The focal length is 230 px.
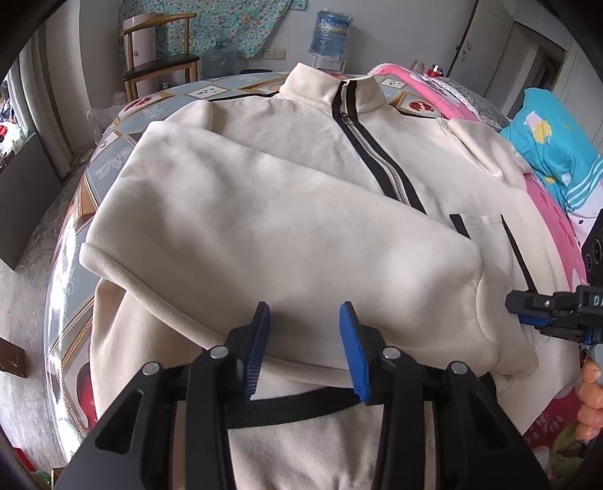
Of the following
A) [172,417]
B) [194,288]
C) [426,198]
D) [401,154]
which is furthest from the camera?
[401,154]

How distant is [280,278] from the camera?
136 mm

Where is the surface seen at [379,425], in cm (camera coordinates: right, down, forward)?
(4.3, 9.5, 9.7)

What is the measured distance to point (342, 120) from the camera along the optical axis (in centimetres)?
27.5

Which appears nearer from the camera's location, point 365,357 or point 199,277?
point 365,357

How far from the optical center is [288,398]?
0.102 meters

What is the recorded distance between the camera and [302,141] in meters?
0.225

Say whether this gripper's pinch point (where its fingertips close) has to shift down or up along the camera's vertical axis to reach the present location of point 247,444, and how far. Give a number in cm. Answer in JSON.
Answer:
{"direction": "down", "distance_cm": 5.9}

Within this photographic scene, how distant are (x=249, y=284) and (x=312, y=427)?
0.287 ft

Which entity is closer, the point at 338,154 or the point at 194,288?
the point at 194,288

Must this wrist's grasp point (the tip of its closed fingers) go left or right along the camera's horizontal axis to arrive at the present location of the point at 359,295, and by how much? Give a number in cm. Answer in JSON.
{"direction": "right", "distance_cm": 3.6}

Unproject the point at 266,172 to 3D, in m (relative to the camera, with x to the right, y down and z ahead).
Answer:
(-0.028, -0.066, 0.179)

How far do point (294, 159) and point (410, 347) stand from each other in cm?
18.1

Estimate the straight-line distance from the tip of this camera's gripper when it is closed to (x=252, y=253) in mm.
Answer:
47

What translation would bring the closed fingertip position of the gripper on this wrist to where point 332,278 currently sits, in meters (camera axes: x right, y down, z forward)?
(0.019, -0.020, 0.010)

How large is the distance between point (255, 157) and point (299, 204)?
6.3 cm

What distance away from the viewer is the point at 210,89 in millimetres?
325

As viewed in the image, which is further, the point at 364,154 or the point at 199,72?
the point at 199,72

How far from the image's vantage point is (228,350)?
75 millimetres

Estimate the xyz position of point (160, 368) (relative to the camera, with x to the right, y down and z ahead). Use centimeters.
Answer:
(-5.0, 4.1, 6.4)

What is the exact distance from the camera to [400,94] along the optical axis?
42.1 cm

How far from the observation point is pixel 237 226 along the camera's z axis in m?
0.147

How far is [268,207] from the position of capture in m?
0.162

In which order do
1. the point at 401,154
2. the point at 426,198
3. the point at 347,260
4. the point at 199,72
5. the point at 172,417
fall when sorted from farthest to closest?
the point at 199,72
the point at 401,154
the point at 426,198
the point at 347,260
the point at 172,417

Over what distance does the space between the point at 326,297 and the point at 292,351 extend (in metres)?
0.037

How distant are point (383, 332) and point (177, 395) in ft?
0.368

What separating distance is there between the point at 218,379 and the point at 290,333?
0.061 meters
